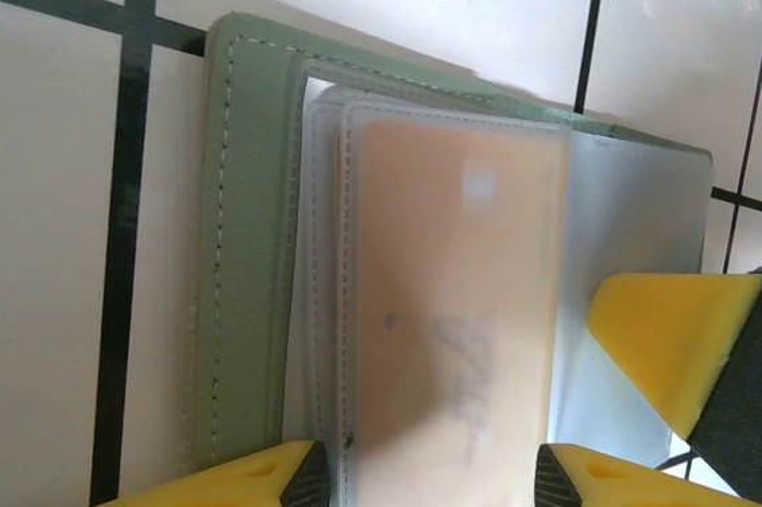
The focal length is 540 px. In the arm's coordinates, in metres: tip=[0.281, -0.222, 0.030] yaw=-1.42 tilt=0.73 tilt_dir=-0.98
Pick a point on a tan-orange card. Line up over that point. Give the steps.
Tan-orange card: pixel (455, 324)
Where the gripper would land: (393, 441)
Error right in the image ≈ 0.016 m
Error up in the image ≈ 0.021 m
Image right, in the arm's axes = (cos(yaw), sin(yaw)) = (cos(-1.42), sin(-1.42)) = (0.150, -0.989)
Image up, in the arm's axes = (-sin(yaw), cos(yaw)) = (0.989, 0.150)
Move = error right × image right + error up × image up = 0.016 × (0.150, -0.989) + 0.021 × (0.989, 0.150) = (0.023, -0.013) m
New position = tip + move = (0.281, -0.222) + (0.023, -0.013) = (0.304, -0.235) m
Distance to move = √(0.023² + (-0.013)²) = 0.026 m
Lined up before the move (within 0.02 m)? 0.026 ≥ 0.02, so no
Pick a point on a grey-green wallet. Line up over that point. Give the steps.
Grey-green wallet: pixel (246, 243)
Where the gripper would land: (393, 441)
Error right in the image ≈ -0.023 m
Error up in the image ≈ 0.040 m
Image right, in the arm's axes = (cos(yaw), sin(yaw)) = (cos(-1.42), sin(-1.42)) = (0.150, -0.989)
Image up, in the arm's axes = (-sin(yaw), cos(yaw)) = (0.989, 0.150)
Move = error right × image right + error up × image up = -0.023 × (0.150, -0.989) + 0.040 × (0.989, 0.150) = (0.036, 0.029) m
New position = tip + move = (0.281, -0.222) + (0.036, 0.029) = (0.317, -0.193) m
Distance to move = √(0.036² + 0.029²) = 0.046 m
Lined up before the move (within 0.02 m)? 0.046 ≥ 0.02, so no
